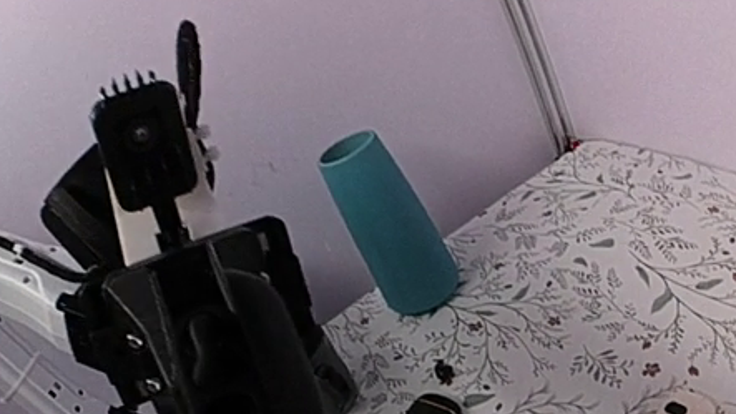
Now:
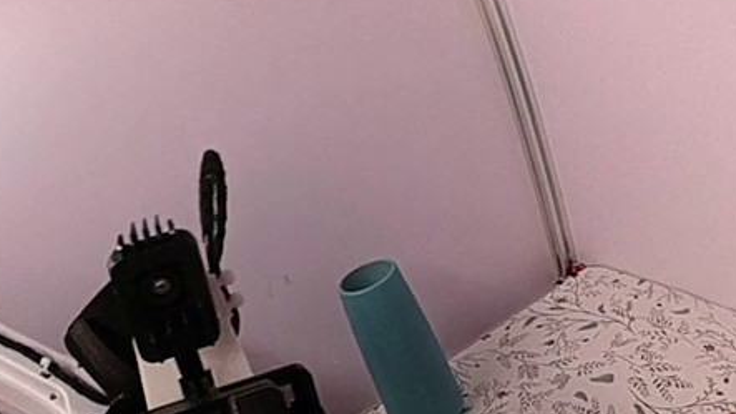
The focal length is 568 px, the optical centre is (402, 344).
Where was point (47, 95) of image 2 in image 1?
[15, 11]
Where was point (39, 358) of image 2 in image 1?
[12, 245]
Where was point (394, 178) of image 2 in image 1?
[375, 58]
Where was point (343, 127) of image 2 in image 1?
[317, 10]
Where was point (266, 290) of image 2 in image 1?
[251, 178]
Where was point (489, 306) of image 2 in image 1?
[486, 186]
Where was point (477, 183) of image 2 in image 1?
[463, 60]
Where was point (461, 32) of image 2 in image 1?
out of view
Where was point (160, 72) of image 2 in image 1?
out of view
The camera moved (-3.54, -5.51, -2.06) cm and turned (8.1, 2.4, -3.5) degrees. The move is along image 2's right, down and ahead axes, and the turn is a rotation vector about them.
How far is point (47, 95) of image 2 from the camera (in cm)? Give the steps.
In image 1: (15, 11)
Lens distortion: too large to triangulate
Estimated depth ~ 52.3 cm
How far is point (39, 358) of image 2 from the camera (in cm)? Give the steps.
In image 1: (12, 245)
Lens distortion: too large to triangulate
Estimated depth ~ 35.9 cm
